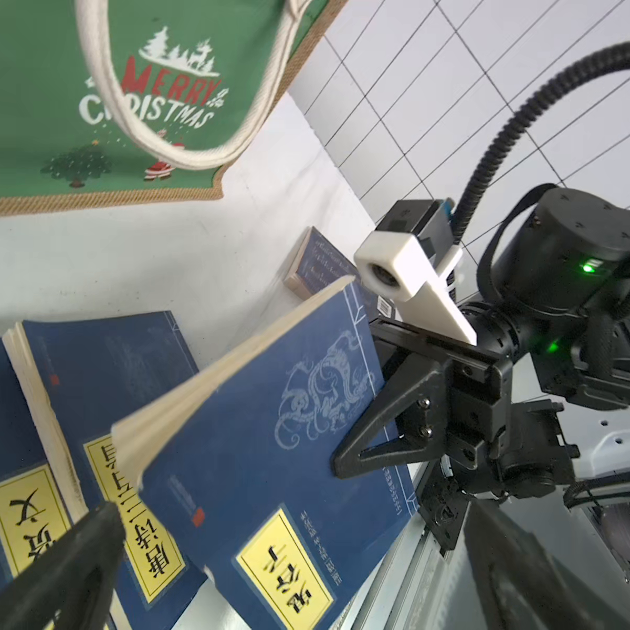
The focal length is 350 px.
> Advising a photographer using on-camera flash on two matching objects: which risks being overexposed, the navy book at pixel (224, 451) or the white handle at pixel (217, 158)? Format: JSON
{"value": "the navy book"}
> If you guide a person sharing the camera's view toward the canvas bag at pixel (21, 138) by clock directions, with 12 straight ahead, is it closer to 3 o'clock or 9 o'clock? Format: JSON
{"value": "9 o'clock"}
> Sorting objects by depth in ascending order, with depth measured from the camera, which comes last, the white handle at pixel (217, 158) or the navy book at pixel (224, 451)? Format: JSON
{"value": "the white handle"}
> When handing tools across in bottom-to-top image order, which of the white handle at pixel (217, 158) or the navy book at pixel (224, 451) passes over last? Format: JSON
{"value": "the white handle"}
